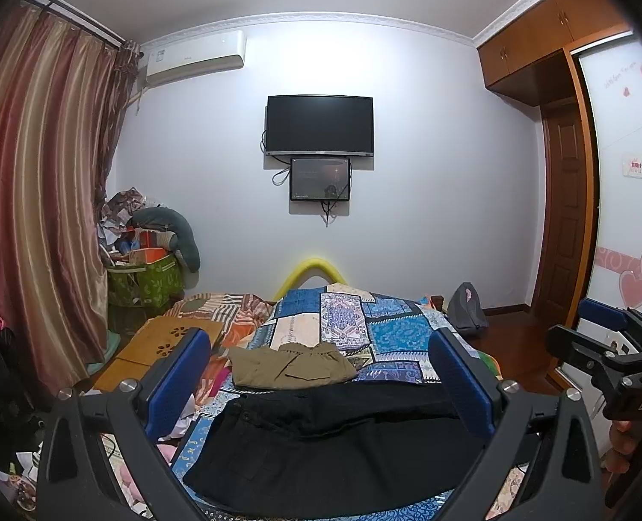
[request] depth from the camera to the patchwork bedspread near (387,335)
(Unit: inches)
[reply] 34.0 inches
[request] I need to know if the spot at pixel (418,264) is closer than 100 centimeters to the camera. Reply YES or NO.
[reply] NO
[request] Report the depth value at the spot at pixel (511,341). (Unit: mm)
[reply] 1590 millimeters
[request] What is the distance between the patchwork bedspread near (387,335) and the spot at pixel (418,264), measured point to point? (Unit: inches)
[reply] 47.2 inches
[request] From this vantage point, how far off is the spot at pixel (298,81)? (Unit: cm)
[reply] 156.2 centimeters
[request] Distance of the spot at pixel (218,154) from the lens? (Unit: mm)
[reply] 1674 millimeters
